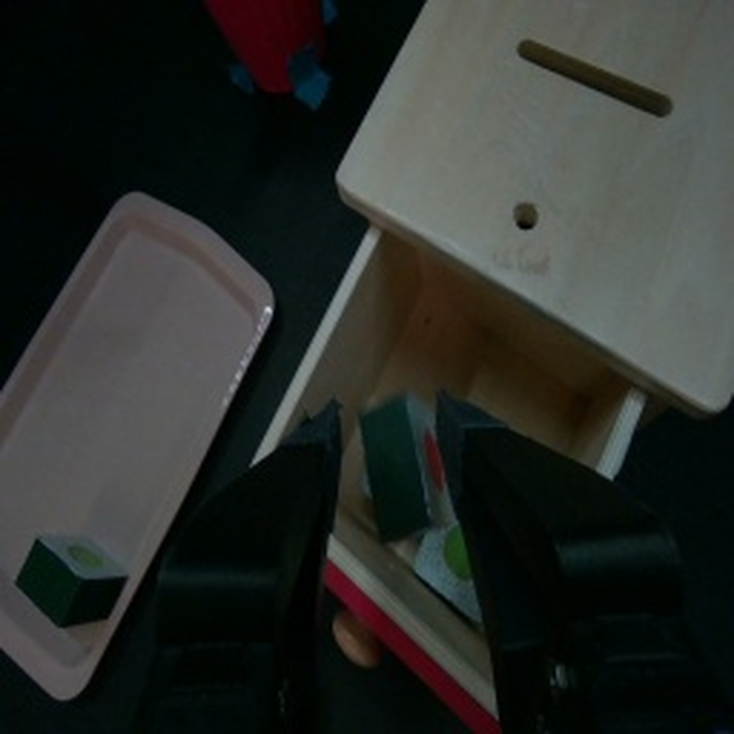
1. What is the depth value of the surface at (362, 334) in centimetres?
20.4 cm
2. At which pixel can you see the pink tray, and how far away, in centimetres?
(161, 345), 29.6 cm
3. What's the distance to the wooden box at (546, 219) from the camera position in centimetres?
15.8 cm
